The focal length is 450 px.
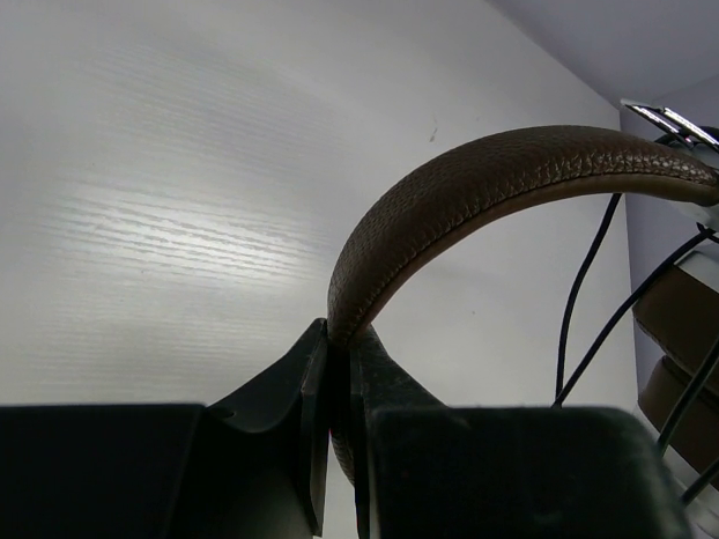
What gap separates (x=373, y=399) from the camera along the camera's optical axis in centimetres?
8.0

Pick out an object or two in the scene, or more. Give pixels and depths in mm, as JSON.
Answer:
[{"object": "brown headband", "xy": [483, 185], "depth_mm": 101}]

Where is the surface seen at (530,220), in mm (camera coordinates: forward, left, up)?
(517, -195, 56)

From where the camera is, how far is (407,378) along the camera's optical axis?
0.09 meters

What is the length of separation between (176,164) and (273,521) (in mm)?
248

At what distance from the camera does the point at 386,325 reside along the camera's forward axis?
35.9cm

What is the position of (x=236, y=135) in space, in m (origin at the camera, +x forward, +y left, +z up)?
(0.296, 0.080, 0.087)

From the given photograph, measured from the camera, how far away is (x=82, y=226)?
0.23 m

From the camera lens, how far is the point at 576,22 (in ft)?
1.83

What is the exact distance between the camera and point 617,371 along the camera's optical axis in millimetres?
619

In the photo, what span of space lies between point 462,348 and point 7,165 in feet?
1.16

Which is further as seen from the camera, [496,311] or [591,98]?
[591,98]

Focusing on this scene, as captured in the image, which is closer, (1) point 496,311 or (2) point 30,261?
(2) point 30,261

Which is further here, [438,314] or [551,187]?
[438,314]

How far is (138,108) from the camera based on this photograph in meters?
0.26

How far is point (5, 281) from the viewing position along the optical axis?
0.21 meters

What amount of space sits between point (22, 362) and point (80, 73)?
152 millimetres

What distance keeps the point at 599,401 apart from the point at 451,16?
492 millimetres
